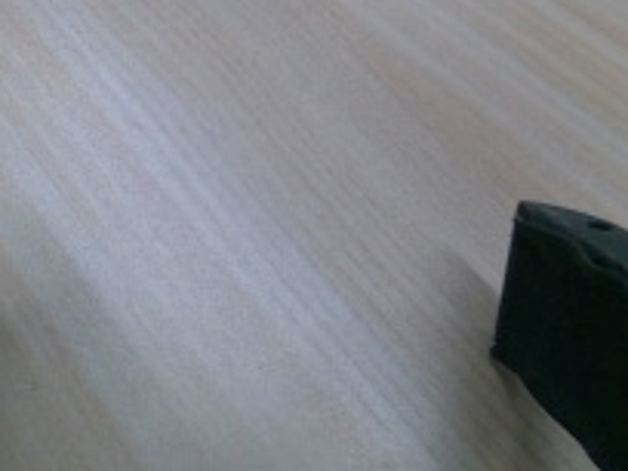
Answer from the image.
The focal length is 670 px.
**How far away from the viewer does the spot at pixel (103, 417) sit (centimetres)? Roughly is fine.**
approximately 10 centimetres

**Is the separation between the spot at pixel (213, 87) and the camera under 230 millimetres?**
yes

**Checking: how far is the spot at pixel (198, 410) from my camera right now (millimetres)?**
approximately 99 millimetres

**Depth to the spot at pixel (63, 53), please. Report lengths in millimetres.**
approximately 123 millimetres

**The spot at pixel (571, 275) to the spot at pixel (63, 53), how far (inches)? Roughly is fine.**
approximately 4 inches

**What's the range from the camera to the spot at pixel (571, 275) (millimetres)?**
approximately 82 millimetres

